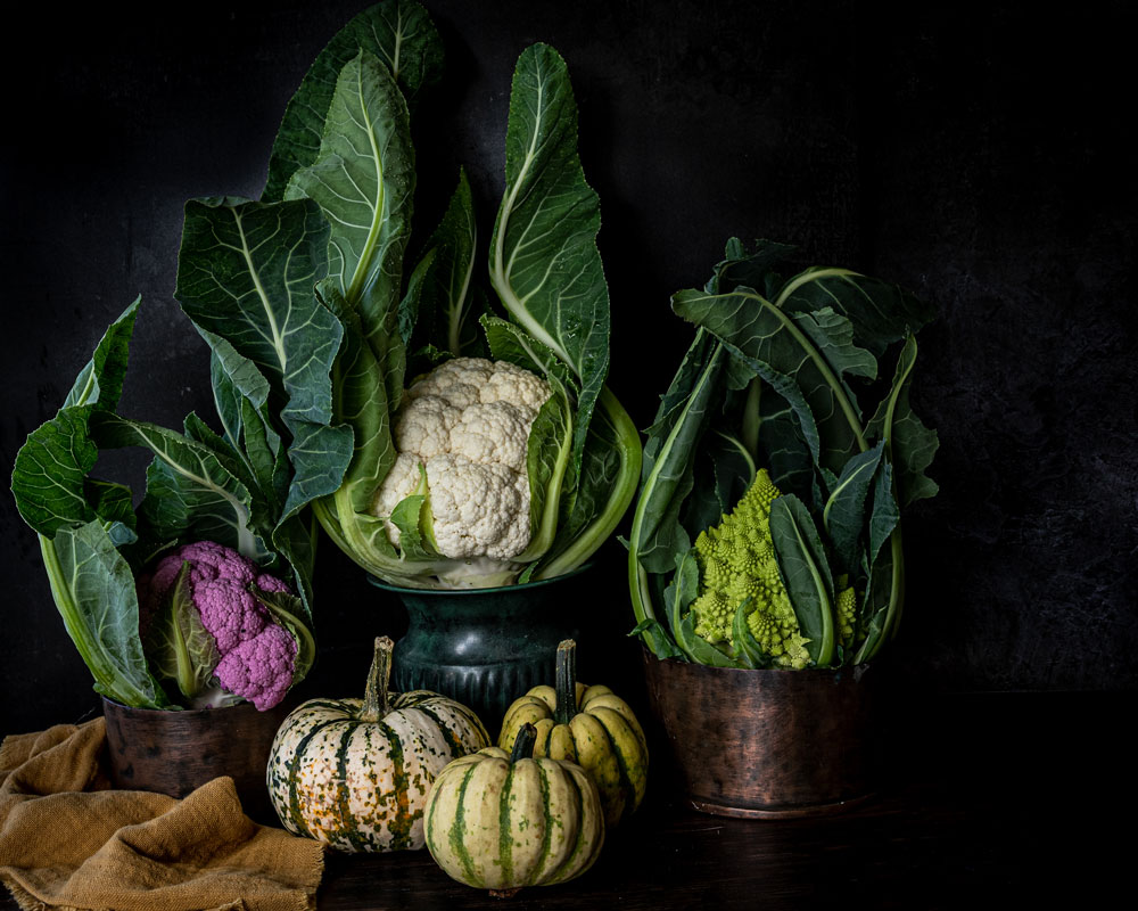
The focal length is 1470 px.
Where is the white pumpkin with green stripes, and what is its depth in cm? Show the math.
Pixel: (368, 762)
Opposite edges: (277, 814), (463, 705)
Size in pixels = √((463 − 277)² + (814 − 705)²) = 216 px
Actual size ≈ 14.2 cm
Distance from the camera = focal length × actual size / size in pixels = 1470 × 14.2 / 216 = 96.6 cm
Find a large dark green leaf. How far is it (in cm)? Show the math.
Pixel: (552, 229)
Opposite edges: (528, 48), (576, 458)
Size in pixels = √((576 − 528)² + (458 − 48)²) = 413 px
Actual size ≈ 32.1 cm
Distance from the camera = focal length × actual size / size in pixels = 1470 × 32.1 / 413 = 114.3 cm
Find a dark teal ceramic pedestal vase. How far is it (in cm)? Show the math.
Pixel: (485, 641)
Opposite edges: (392, 669), (580, 614)
Size in pixels = √((580 − 392)² + (669 − 614)²) = 196 px
Actual size ≈ 14.6 cm
Distance from the camera = focal length × actual size / size in pixels = 1470 × 14.6 / 196 = 109.5 cm
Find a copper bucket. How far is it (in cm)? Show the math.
Pixel: (767, 737)
Opposite edges: (653, 712), (874, 757)
Size in pixels = √((874 − 653)² + (757 − 712)²) = 226 px
Actual size ≈ 15.3 cm
Distance from the camera = focal length × actual size / size in pixels = 1470 × 15.3 / 226 = 99.5 cm
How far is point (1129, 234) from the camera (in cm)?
122.8
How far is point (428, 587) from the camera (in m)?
1.098
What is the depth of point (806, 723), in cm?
98.8
